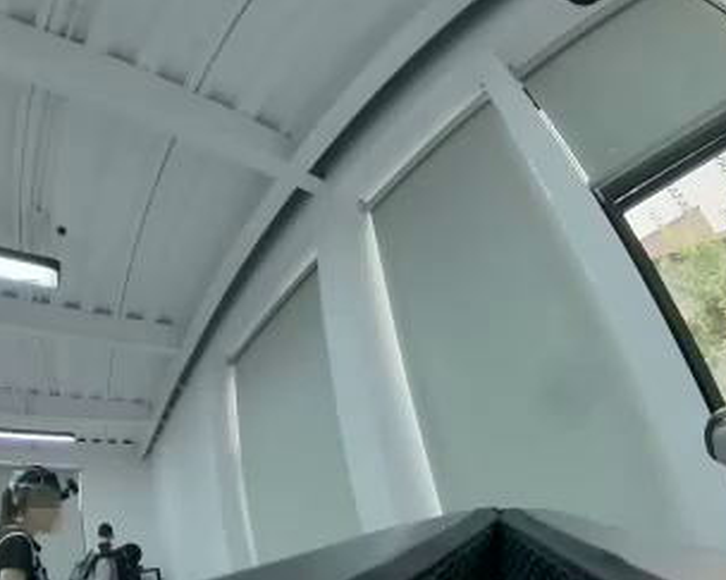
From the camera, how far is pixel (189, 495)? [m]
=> Approximately 2.882 m
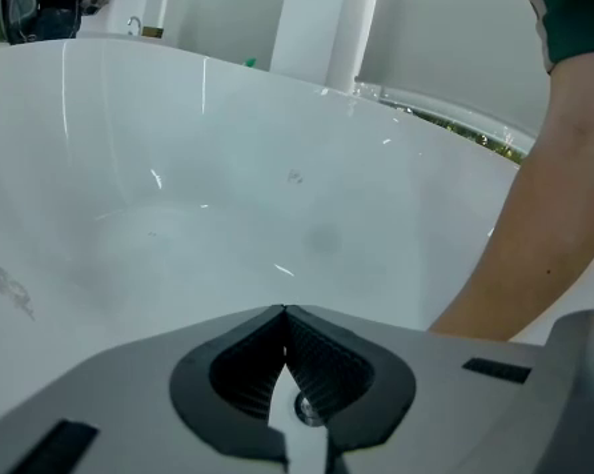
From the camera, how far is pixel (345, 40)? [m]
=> Approximately 0.372 m
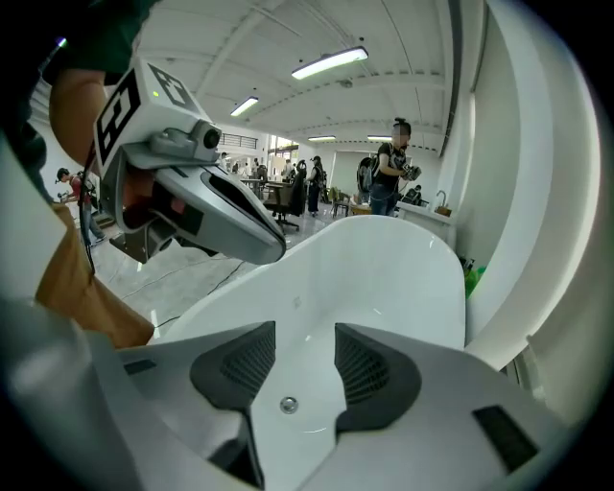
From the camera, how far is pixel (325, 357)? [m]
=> Approximately 0.545 m
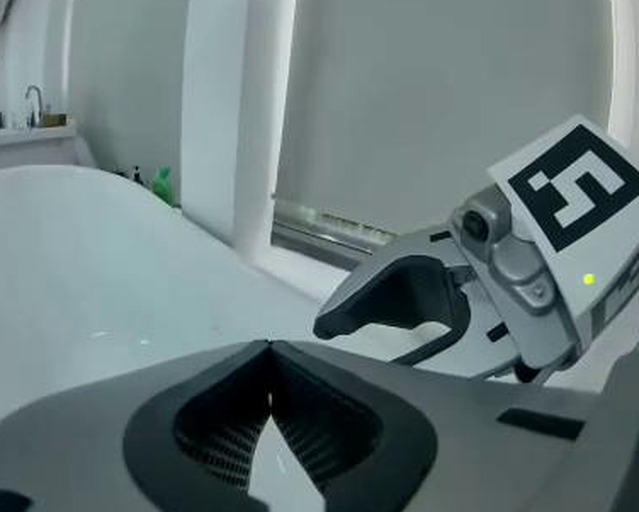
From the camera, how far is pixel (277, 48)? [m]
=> Approximately 0.506 m
